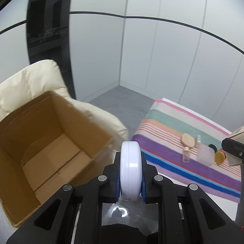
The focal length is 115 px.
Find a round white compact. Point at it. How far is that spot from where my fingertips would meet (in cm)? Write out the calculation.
Where the fingertips would meet: pixel (128, 157), depth ≈ 13.1 cm
Round white compact: pixel (130, 168), depth ≈ 8.1 cm
Ahead = object depth − fingertip depth = 8.1 − 13.1 = -5.0 cm
Right of the fingertips ≈ 0.2 cm
Down from the fingertips ≈ -0.4 cm
Total distance = √(ahead² + right² + down²) = √((-5.0)² + 0.2² + (-0.4)²) = 5.0 cm
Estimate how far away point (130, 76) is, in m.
1.459
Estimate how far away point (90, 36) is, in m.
0.811
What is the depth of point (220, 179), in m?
0.320
